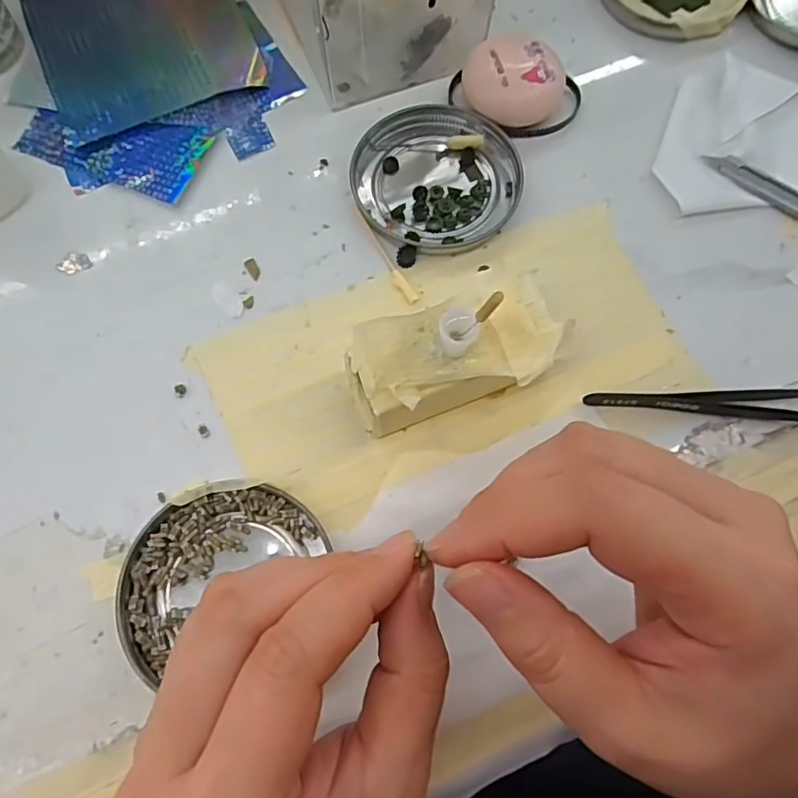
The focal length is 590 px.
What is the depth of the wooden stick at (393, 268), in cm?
27.3
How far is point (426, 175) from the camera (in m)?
0.279
